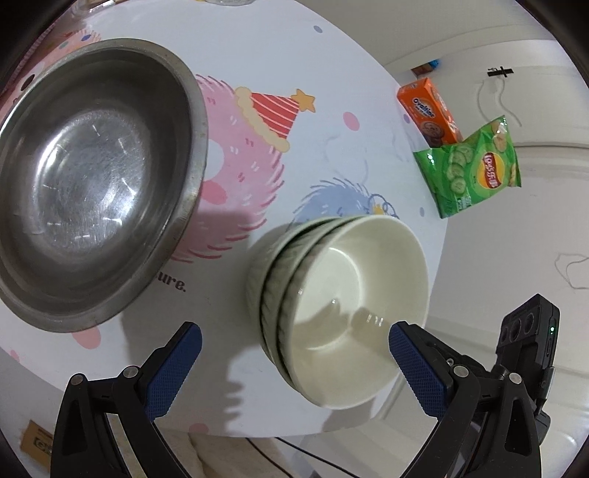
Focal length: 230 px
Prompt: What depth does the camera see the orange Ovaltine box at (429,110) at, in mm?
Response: about 247 millimetres

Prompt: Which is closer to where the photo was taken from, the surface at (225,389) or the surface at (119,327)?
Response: the surface at (119,327)

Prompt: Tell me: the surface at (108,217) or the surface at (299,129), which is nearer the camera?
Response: the surface at (108,217)

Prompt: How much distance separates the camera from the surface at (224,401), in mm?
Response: about 176 millimetres

